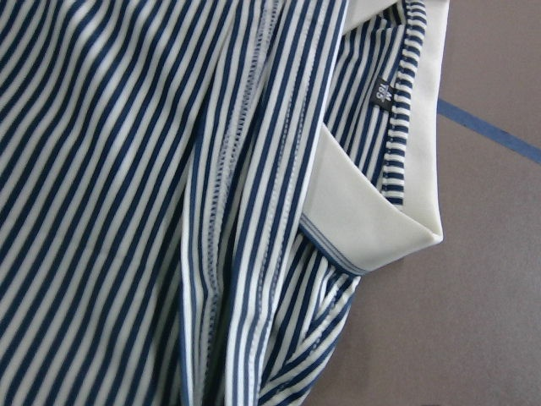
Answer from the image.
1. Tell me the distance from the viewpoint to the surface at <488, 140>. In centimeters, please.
Approximately 23.2 cm.
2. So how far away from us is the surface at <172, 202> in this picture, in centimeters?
Approximately 16.5 cm.
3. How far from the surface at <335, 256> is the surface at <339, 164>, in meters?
Approximately 0.044 m.
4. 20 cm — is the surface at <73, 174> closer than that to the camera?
Yes.
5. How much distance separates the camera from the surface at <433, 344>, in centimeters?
Approximately 18.9 cm.
